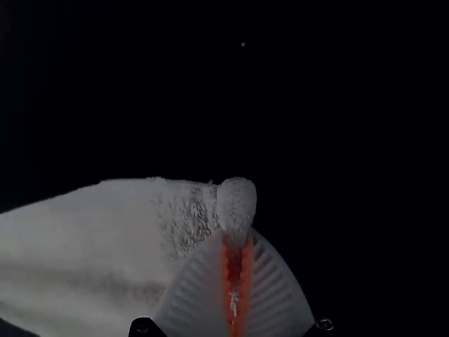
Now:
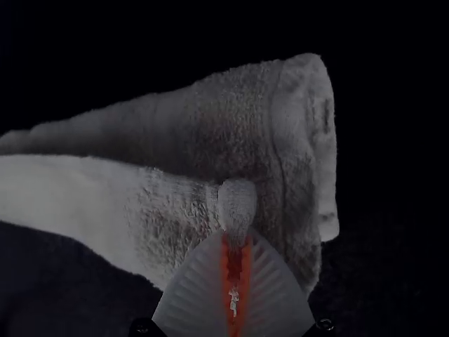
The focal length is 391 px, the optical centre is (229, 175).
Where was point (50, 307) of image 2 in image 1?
out of view
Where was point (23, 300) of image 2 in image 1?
out of view
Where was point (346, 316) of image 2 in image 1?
out of view
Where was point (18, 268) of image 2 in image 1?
out of view
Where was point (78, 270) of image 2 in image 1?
out of view
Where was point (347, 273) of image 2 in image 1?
out of view
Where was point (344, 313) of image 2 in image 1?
out of view
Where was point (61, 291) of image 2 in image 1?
out of view
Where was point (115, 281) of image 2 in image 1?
out of view
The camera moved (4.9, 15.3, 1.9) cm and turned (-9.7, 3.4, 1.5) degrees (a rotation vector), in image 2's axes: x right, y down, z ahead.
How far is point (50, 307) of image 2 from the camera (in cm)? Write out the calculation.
In image 1: out of view, so can't triangulate
Depth by eye ≈ 37.5 cm
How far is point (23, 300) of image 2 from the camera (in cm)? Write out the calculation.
In image 1: out of view, so can't triangulate
Depth by eye ≈ 42.4 cm
